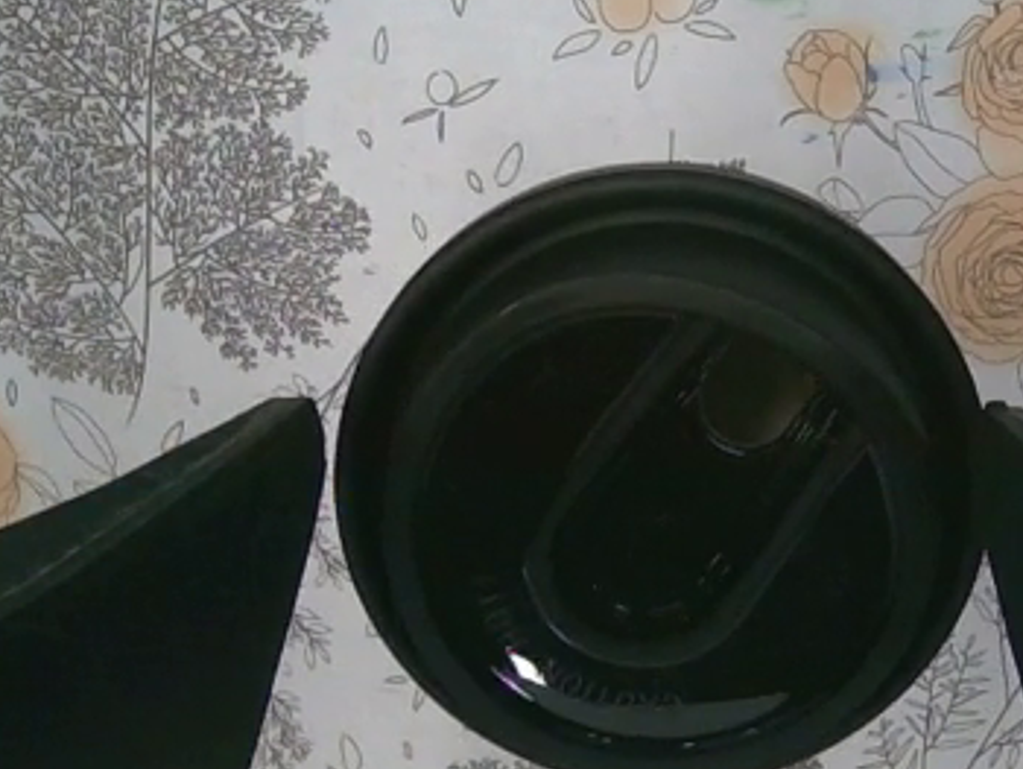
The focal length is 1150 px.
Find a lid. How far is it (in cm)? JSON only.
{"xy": [653, 448], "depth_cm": 14.3}
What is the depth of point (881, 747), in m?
0.268
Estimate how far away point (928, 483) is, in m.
0.139
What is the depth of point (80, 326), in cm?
25.1
